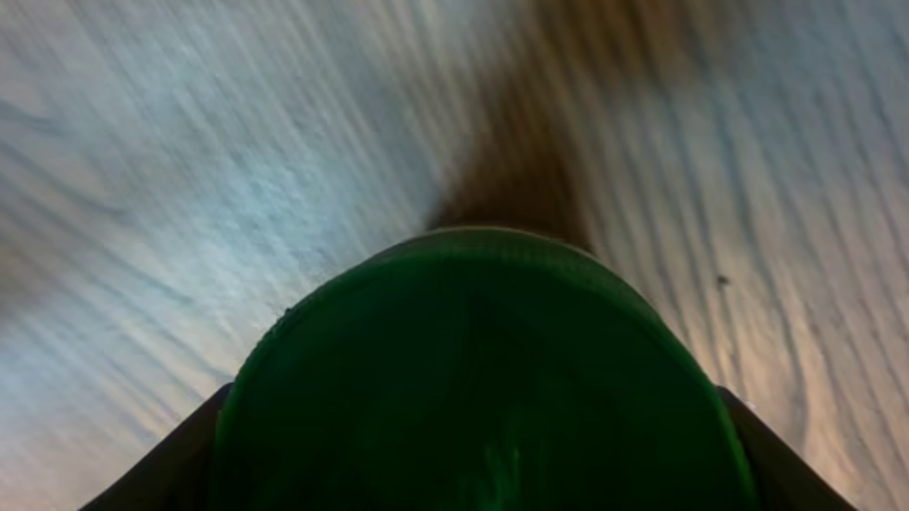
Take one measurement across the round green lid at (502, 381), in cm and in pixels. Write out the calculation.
Actual span ≈ 5.9 cm
Edges: (235, 382), (707, 381)
Span in pixels = √((707 − 235)² + (382 − 381)²) = 472 px
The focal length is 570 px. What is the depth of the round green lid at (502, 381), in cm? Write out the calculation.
Distance = focal length × actual span ÷ span in pixels = 570 × 5.9 ÷ 472 = 7.1 cm
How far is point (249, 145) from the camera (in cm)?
15.1
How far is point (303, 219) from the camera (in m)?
0.159
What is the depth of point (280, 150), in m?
0.151
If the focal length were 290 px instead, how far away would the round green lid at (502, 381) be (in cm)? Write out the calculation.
Distance = focal length × actual span ÷ span in pixels = 290 × 5.9 ÷ 472 = 3.6 cm
